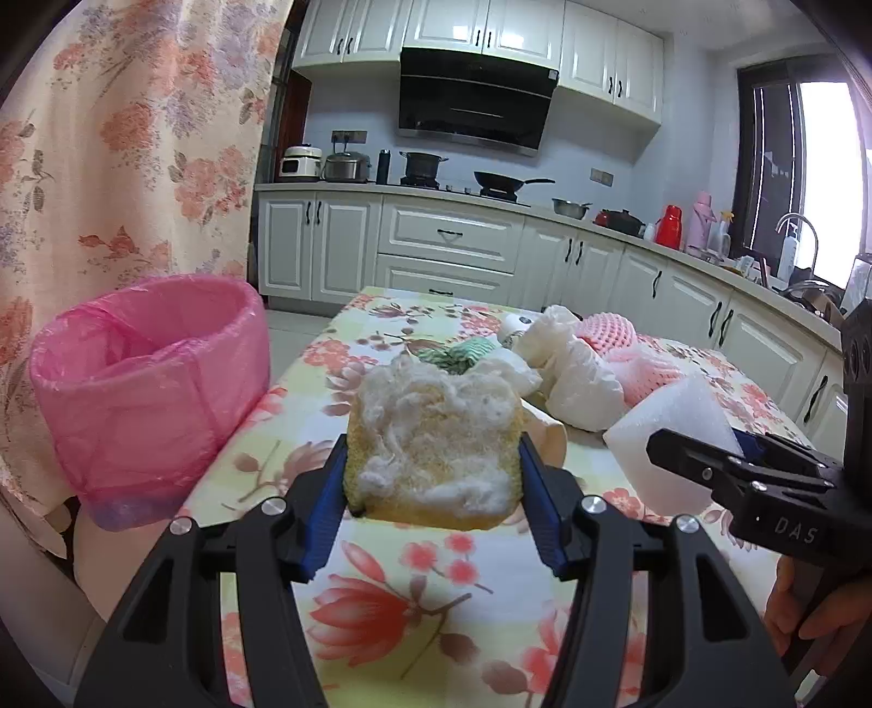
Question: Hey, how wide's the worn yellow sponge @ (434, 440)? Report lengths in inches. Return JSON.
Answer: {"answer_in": 2.2}

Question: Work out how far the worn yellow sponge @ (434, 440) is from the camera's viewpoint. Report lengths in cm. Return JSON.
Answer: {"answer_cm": 10.6}

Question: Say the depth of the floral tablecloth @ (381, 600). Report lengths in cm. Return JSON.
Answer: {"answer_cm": 13.7}

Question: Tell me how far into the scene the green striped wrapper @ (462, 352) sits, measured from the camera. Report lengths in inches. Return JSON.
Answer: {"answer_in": 12.5}

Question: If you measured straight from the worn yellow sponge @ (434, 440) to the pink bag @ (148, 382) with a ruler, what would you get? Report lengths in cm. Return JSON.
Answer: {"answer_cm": 17.2}

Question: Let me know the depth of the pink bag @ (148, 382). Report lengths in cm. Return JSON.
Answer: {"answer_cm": 14.4}

